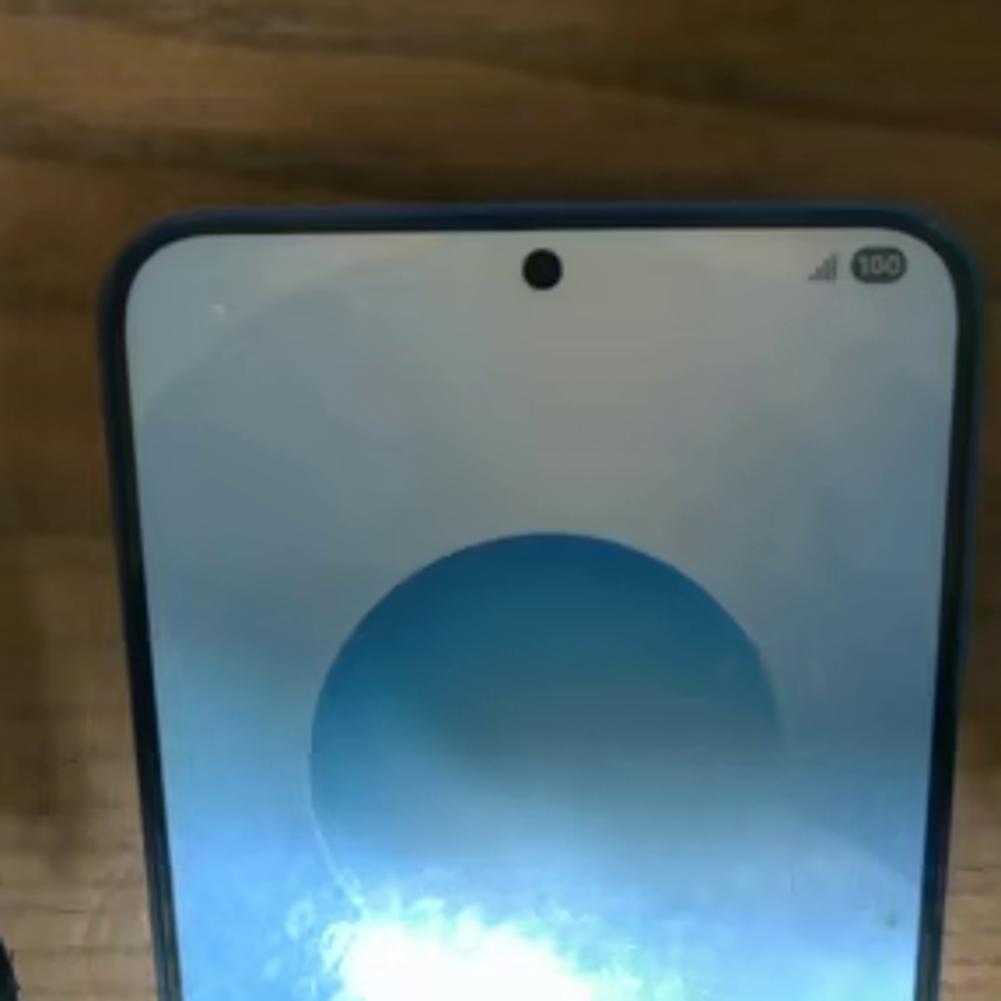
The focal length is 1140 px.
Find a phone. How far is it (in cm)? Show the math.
Pixel: (540, 453)
Endpoints: (134, 717), (953, 717)
Span in the image = 953 − 134 = 819 px
Real span ≈ 7.5 cm
Depth = focal length × real span / span in the image = 1140 × 7.5 / 819 = 10.4 cm
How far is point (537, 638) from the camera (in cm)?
10.2
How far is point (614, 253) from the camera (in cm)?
9.7
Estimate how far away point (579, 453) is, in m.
0.099
